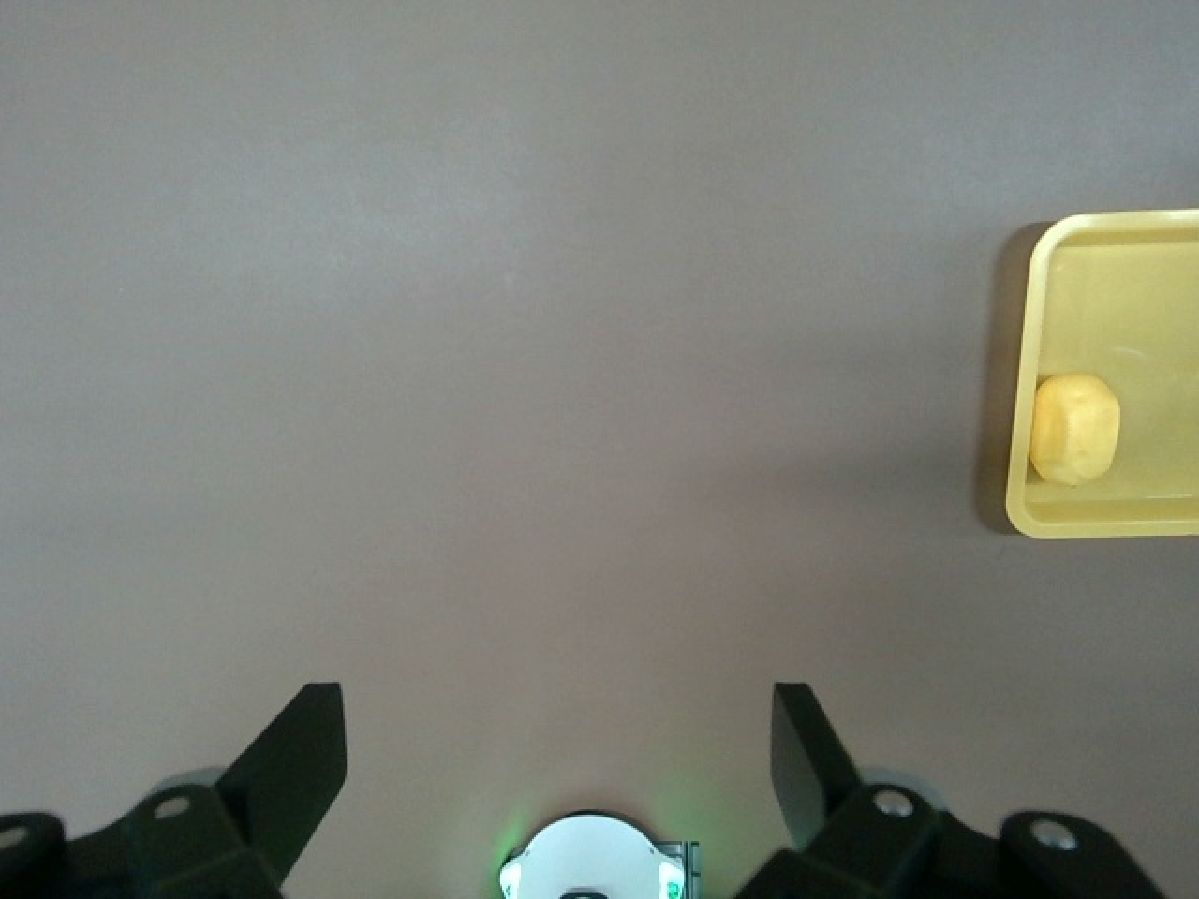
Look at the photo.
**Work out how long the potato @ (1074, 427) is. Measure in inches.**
It comes to about 3.6 inches.

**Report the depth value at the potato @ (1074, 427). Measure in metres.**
Looks like 0.572 metres.

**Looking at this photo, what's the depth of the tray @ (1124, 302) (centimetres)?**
Depth: 58.7 centimetres.

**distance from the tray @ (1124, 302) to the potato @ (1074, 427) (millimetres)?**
117 millimetres or so.

